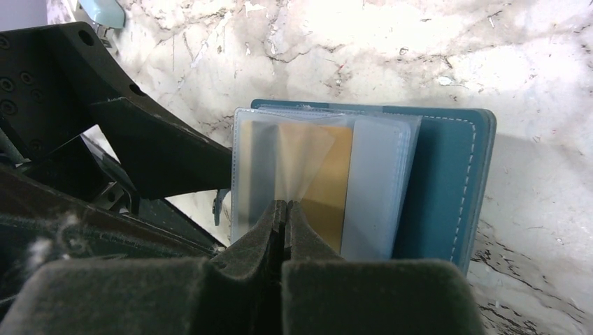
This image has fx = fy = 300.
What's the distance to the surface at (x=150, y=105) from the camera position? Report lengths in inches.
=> Approx. 6.3 inches.
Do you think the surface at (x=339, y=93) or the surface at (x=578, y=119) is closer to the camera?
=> The surface at (x=578, y=119).
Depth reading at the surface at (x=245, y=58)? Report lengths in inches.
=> Approx. 8.0 inches.
